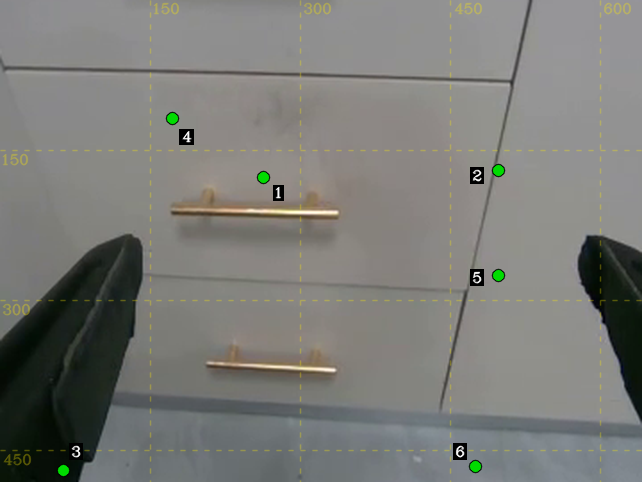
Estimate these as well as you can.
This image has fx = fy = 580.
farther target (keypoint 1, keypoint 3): Keypoint 1
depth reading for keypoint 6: 0.71 m
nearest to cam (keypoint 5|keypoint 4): Keypoint 4
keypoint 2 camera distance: 0.51 m
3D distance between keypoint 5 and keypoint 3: 0.55 m
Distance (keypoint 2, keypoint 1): 0.21 m
